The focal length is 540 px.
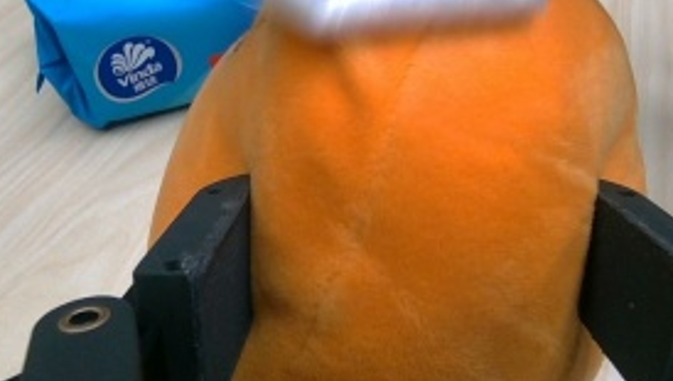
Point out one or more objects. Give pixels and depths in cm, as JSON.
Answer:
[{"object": "ball", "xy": [411, 251], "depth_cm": 7.5}]

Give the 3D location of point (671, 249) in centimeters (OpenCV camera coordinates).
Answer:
(4.3, 0.8, 6.6)

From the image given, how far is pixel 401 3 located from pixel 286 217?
0.035 m

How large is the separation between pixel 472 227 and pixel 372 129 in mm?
20

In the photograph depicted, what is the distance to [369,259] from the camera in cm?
7.6

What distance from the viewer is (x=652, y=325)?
0.224 ft

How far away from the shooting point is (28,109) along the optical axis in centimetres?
27.4

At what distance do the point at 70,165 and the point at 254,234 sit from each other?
0.640 feet

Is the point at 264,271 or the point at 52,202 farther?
the point at 52,202

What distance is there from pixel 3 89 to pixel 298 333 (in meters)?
0.278

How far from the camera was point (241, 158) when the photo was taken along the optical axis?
0.088 metres

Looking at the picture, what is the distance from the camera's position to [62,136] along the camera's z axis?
0.851ft

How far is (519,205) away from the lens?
0.248ft

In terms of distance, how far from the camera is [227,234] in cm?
7.4

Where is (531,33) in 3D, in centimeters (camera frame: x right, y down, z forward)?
(3.0, -2.4, 7.9)

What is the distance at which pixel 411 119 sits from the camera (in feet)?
0.244

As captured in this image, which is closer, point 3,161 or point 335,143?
point 335,143
